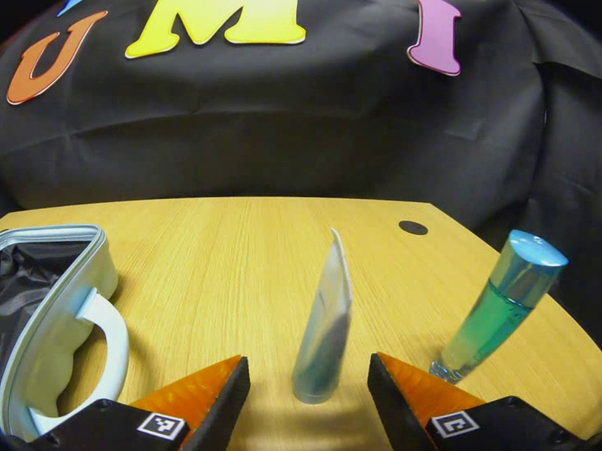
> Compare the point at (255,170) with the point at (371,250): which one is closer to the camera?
point at (371,250)
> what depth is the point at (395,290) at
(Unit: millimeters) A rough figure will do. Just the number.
257
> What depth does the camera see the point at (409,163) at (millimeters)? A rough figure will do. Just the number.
495
